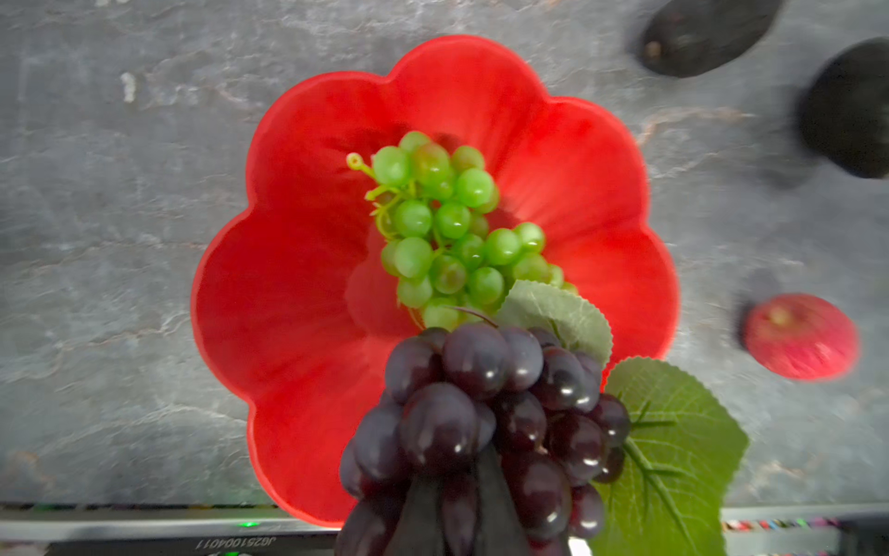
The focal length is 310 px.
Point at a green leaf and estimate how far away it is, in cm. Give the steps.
Location: (538, 304)
Opposite edges: (506, 296), (611, 339)
Size in the image = √((611 − 506)² + (339 − 296)²) = 113 px
True size ≈ 5.2 cm
Distance = focal length × true size / size in the image = 310 × 5.2 / 113 = 14.3 cm
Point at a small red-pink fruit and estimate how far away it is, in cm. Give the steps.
Location: (801, 337)
Opposite edges: (801, 293), (801, 379)
Size in the image = 379 − 293 = 86 px
True size ≈ 6.1 cm
Distance = focal length × true size / size in the image = 310 × 6.1 / 86 = 22.0 cm
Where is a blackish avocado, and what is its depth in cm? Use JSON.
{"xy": [699, 33], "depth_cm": 19.3}
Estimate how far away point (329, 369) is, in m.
0.188
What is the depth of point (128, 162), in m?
0.181
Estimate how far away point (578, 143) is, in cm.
18.6
